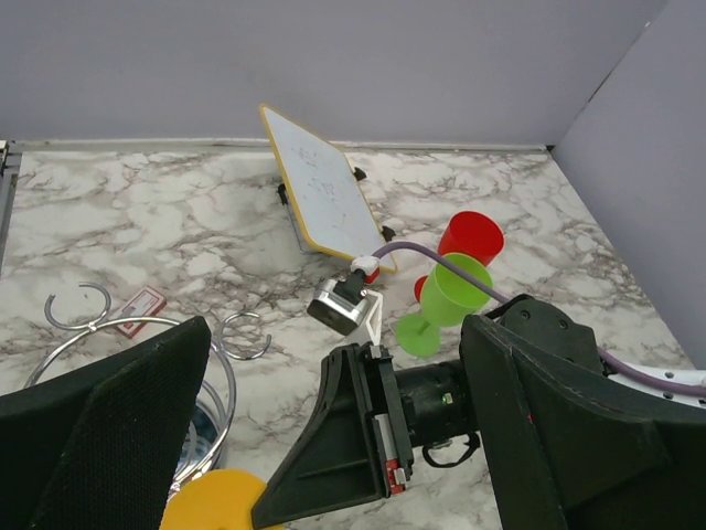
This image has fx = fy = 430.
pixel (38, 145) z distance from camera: 716mm
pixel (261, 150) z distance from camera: 833mm
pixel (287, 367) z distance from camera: 606mm
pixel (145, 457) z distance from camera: 101mm
